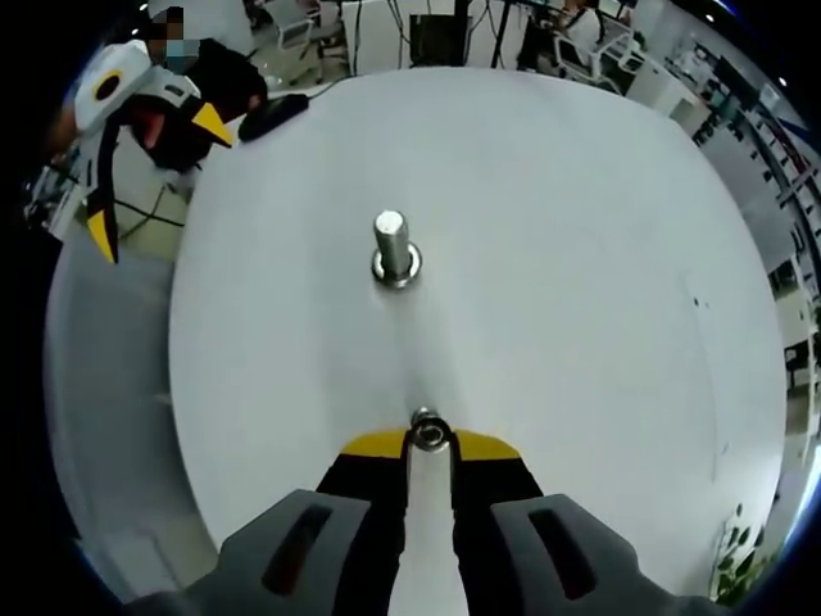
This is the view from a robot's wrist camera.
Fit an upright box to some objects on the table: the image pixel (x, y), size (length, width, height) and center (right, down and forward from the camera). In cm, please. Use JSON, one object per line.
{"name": "silver metal bolt", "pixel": [397, 261], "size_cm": [3.5, 2.9, 6.7], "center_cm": [-1.0, -3.5, 17.3]}

